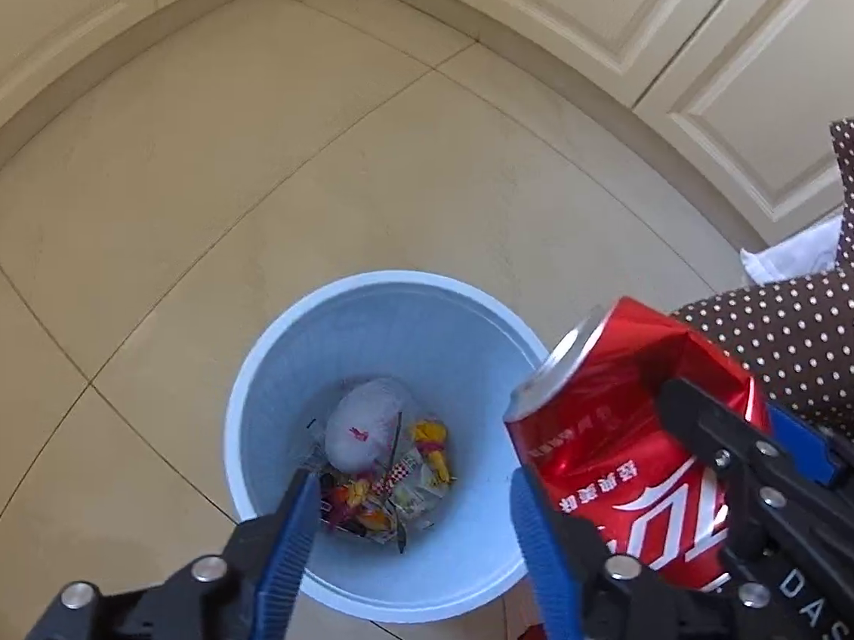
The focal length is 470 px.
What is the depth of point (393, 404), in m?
0.502
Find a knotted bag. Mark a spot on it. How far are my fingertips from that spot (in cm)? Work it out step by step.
Where the fingertips would meet: at (411, 482), depth: about 13.1 cm
Knotted bag: at (363, 423), depth: about 49.1 cm
Forward = object depth - fingertip depth = 49.1 - 13.1 = 36.0 cm
Right of the fingertips: about -5.2 cm
Down from the fingertips: about 3.1 cm
Distance = sqrt(forward^2 + right^2 + down^2) = sqrt(36.0^2 + (-5.2)^2 + 3.1^2) = 36.5 cm
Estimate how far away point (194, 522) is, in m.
0.481
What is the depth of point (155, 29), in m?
0.618
